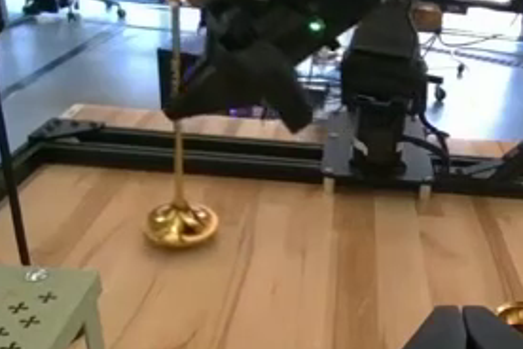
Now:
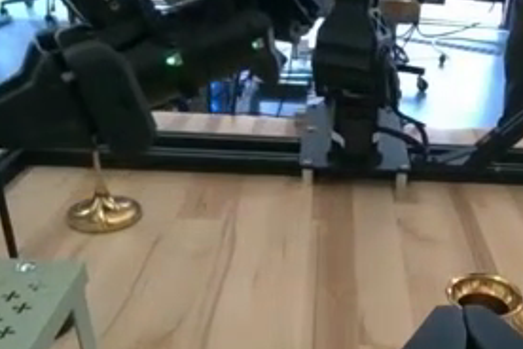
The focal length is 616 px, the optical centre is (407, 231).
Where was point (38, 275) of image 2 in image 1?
[49, 285]
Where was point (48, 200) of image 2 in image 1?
[62, 201]
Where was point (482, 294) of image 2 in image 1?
out of view
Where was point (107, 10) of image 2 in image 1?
moved
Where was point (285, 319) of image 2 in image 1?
[303, 334]
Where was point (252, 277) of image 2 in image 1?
[270, 289]
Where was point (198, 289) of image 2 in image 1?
[213, 299]
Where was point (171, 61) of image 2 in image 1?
moved
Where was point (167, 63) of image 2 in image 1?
moved
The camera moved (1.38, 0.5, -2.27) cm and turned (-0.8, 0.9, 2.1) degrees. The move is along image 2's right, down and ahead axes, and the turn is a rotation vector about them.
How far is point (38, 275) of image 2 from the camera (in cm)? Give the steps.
In image 1: (49, 285)
Lens distortion: small
With the camera's turn undone = (49, 285) rotated by (0.8, -0.9, -2.1) degrees = (38, 290)
Shift in y = 290 − 275 = 15 px
Pixels from centre = 290 − 231 = 59 px
Depth = (focal length × move down − pixels from centre × move ahead) ÷ shift = (616 × 0.5 − 59 × (-2.27)) ÷ 15 = (308 − (-133.93)) ÷ 15 = 441.93 ÷ 15 = 29.5 cm
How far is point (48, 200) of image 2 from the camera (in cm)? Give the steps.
In image 1: (62, 201)
Lens distortion: small
With the camera's turn undone = (62, 201) rotated by (0.8, -0.9, -2.1) degrees = (48, 205)
Shift in y = 205 − 200 = 5 px, too small to triangulate
Depth by eye ≈ 64.3 cm
